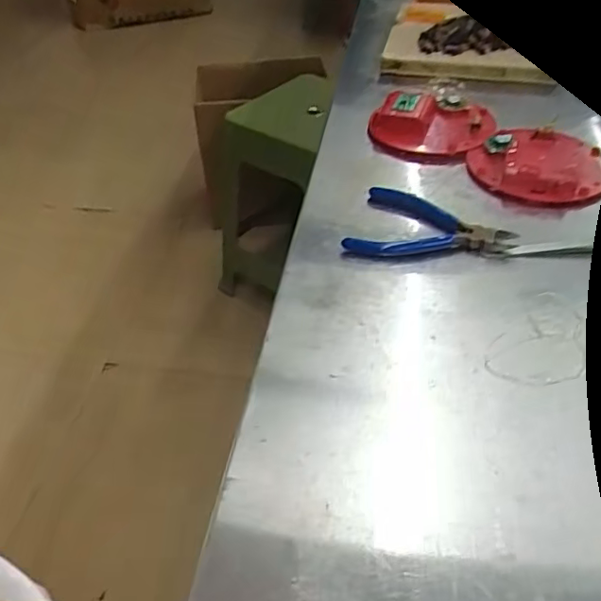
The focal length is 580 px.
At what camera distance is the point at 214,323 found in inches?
55.00

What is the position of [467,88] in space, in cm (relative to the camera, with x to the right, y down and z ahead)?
(18.4, -23.4, 63.9)

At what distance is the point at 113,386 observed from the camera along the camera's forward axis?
1222 millimetres

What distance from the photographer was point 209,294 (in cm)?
145.8

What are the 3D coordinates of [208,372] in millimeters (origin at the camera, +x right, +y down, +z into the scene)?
(-201, 158, 1268)

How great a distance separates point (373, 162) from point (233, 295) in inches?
35.37

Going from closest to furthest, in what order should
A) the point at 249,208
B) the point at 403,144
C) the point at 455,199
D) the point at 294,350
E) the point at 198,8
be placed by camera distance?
the point at 294,350 → the point at 455,199 → the point at 403,144 → the point at 249,208 → the point at 198,8

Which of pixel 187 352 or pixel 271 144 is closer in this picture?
pixel 271 144

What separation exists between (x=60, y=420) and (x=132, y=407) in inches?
5.61

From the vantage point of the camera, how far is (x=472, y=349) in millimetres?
365

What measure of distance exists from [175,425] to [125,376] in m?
0.17

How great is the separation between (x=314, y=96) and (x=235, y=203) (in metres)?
0.30

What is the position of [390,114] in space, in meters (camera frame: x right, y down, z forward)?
(0.086, -0.178, 0.555)

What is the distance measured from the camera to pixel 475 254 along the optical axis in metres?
0.43

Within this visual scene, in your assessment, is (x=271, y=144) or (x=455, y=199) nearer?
(x=455, y=199)

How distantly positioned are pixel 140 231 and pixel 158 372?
54.5 centimetres

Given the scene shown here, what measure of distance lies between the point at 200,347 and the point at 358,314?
99.1 cm

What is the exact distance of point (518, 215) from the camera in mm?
484

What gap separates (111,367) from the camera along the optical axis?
125.1cm

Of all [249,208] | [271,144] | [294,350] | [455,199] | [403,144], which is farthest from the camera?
[249,208]

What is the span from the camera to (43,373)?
1218mm

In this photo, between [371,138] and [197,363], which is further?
[197,363]

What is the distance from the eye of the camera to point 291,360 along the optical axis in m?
0.36
